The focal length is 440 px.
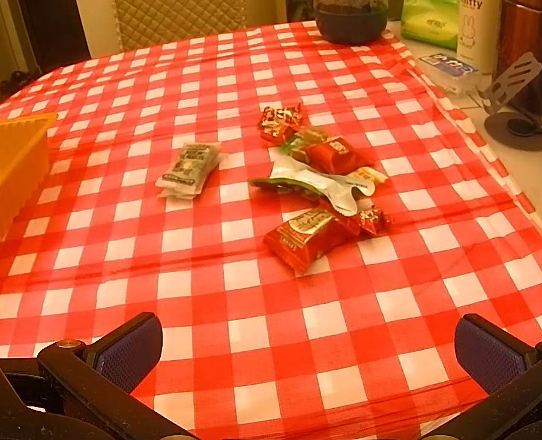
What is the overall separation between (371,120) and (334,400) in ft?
1.13

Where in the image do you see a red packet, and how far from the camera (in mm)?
[306, 235], 346 mm

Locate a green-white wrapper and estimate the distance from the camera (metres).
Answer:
(316, 185), 0.397 metres

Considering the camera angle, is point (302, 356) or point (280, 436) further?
point (302, 356)

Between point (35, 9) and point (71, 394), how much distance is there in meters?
3.69

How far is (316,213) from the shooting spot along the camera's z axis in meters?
0.36

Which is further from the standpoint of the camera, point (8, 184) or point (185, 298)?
point (8, 184)

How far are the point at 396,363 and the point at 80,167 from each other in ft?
1.40

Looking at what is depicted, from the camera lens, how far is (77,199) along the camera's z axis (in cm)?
47.0

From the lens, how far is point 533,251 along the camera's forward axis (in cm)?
32.8

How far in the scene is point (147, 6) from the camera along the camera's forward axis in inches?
50.25

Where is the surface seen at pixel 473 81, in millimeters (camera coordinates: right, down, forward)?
(273, -188, 544)

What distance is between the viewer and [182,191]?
432 millimetres

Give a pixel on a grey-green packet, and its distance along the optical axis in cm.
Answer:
(189, 168), 44.7 cm

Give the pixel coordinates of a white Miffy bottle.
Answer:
(478, 11)

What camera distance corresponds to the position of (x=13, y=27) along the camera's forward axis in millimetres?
2762

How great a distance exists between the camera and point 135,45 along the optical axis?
1.34m

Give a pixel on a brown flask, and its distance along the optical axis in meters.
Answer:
[540, 29], 0.431 meters

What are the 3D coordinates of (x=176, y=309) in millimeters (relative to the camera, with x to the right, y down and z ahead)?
(-74, 69, 340)

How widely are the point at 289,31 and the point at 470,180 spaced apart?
516 mm

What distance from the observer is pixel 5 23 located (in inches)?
107.34

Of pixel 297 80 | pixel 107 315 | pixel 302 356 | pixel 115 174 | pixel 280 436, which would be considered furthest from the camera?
pixel 297 80
